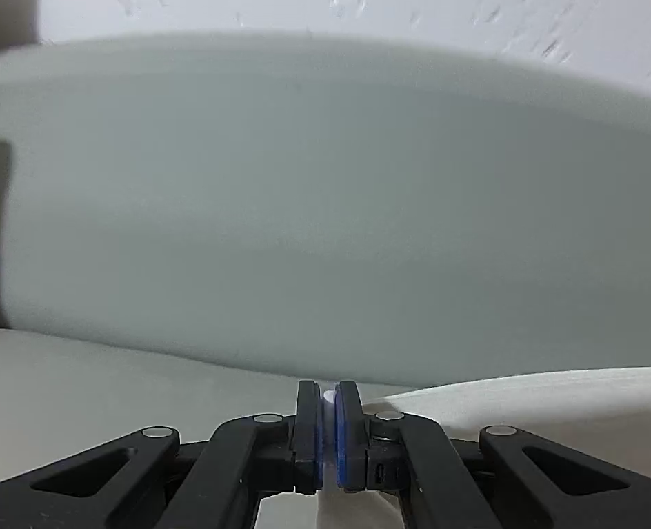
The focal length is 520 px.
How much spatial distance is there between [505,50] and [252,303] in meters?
0.376

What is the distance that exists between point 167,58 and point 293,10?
179 millimetres

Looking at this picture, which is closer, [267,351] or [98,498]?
[98,498]

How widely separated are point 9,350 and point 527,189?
0.461 meters

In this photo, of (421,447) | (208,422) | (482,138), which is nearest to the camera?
(421,447)

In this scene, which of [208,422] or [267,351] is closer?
[208,422]

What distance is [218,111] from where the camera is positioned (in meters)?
0.404

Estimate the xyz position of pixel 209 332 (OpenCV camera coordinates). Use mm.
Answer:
(-104, 61, 448)

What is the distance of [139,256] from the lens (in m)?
0.450

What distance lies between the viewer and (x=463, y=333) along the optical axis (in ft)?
1.435

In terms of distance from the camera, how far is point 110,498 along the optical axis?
0.068 m

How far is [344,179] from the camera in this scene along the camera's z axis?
1.380ft

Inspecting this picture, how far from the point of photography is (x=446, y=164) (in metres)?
0.413

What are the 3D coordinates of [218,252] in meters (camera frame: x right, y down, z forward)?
(-0.094, -0.010, 0.448)

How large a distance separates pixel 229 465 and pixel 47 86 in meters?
0.447

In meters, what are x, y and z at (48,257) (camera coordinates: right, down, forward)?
(-0.272, -0.008, 0.451)

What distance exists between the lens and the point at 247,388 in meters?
0.355

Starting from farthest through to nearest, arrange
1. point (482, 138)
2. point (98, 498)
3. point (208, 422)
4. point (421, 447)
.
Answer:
point (482, 138) > point (208, 422) > point (421, 447) > point (98, 498)

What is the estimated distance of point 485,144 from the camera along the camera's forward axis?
0.405m

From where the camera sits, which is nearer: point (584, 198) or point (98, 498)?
point (98, 498)

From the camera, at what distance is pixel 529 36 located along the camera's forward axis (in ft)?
1.583

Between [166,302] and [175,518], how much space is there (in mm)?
411

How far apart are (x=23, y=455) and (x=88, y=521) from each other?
11.47 inches
